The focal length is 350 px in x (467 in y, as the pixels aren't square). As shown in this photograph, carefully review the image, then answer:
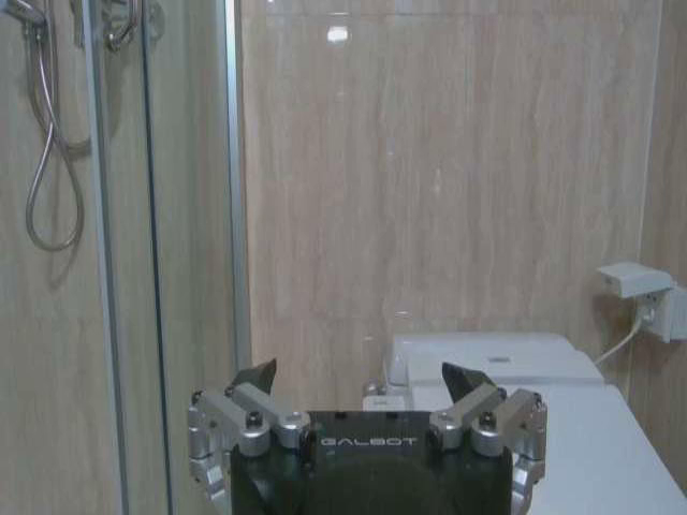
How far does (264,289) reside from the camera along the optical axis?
3.165 feet

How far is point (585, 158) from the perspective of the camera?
0.923 m

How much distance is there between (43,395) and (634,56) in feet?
5.731

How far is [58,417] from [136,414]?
691 mm

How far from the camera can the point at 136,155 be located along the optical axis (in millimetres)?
556

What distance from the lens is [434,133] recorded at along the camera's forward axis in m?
0.924

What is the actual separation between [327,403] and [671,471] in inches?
34.09

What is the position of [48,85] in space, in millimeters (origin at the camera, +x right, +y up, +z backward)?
(-776, 348, -910)

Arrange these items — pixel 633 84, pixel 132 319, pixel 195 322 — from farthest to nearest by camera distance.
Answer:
pixel 633 84 → pixel 195 322 → pixel 132 319

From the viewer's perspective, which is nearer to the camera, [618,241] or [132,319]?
[132,319]

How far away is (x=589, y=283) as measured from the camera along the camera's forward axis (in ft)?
3.091

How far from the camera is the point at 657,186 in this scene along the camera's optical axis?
0.902 m

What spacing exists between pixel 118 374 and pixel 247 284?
482 millimetres

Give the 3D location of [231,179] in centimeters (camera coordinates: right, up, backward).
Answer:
(-29.7, 16.1, -90.5)

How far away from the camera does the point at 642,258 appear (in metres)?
0.931

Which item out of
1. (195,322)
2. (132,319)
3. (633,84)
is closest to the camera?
(132,319)

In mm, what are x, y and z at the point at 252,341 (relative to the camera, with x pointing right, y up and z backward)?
(-259, -167, -974)

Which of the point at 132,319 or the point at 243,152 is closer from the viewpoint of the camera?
the point at 132,319

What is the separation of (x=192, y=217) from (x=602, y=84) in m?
1.049

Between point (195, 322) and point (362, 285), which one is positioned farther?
point (362, 285)

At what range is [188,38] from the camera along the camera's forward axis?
27.32 inches

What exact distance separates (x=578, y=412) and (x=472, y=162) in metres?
0.517

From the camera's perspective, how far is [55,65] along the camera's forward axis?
924 mm
